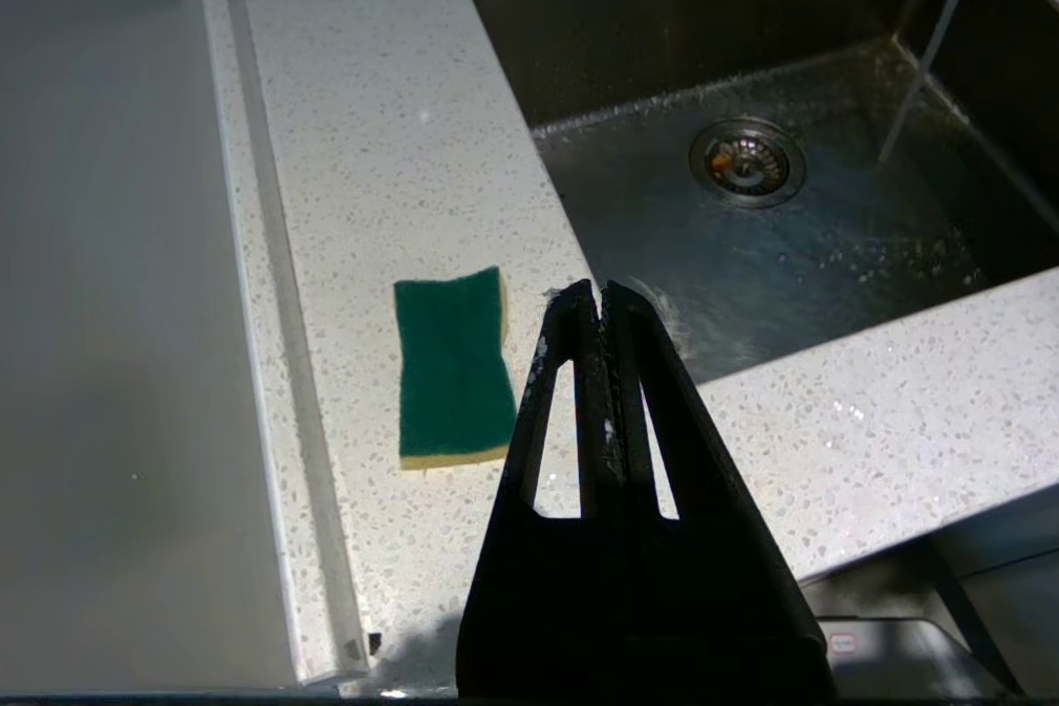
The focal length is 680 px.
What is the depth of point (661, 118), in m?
0.731
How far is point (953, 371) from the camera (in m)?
0.348
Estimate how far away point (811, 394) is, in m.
0.339
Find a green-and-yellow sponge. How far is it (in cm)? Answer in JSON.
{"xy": [452, 365], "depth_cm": 33.8}
